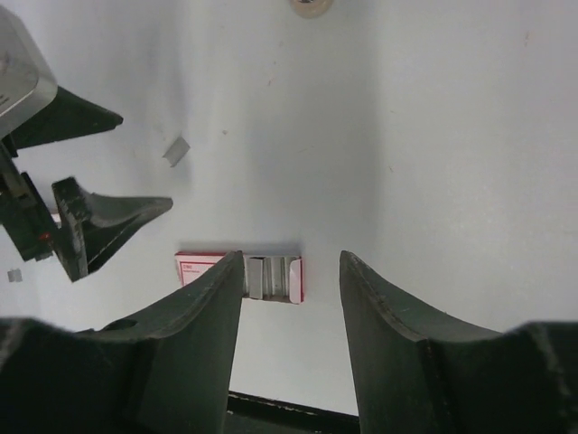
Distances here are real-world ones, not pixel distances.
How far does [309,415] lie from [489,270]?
20.2 cm

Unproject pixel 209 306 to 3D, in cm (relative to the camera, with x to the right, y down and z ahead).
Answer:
(-2.1, 2.2, 9.0)

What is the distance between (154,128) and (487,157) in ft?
0.920

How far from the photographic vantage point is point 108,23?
33.1cm

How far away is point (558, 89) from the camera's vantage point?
0.217 m

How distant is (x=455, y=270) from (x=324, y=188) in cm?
11.4

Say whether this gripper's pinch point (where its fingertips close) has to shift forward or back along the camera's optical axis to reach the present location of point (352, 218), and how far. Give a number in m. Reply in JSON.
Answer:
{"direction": "forward", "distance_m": 0.127}

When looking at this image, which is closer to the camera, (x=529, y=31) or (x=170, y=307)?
(x=170, y=307)

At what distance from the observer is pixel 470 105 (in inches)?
9.28

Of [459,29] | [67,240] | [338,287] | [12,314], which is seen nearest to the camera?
[67,240]

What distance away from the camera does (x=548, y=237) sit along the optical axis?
0.758 feet

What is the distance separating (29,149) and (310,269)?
0.351 metres

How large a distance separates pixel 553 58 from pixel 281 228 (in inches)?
8.58

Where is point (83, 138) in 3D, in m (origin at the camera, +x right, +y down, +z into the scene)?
(-0.218, -0.084, 0.364)

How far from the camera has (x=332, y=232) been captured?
0.284 metres

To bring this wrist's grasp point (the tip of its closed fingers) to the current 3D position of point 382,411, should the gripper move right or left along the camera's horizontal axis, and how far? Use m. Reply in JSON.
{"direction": "right", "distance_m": 0.021}

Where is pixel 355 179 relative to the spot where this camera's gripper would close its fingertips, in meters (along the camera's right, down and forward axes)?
(0.049, -0.048, 0.121)

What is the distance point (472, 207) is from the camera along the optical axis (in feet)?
0.803

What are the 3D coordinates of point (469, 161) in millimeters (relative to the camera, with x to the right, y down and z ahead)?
(121, -40, 241)

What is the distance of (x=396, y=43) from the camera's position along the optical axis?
246mm

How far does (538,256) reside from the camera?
9.25 inches

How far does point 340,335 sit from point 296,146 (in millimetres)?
160

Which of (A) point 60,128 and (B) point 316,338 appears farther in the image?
(B) point 316,338

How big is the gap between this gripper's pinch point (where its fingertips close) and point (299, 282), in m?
0.143

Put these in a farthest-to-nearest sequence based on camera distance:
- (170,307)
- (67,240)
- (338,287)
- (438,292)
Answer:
(338,287) > (438,292) > (67,240) > (170,307)

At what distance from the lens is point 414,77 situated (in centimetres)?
24.5

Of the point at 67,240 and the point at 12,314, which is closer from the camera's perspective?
the point at 67,240
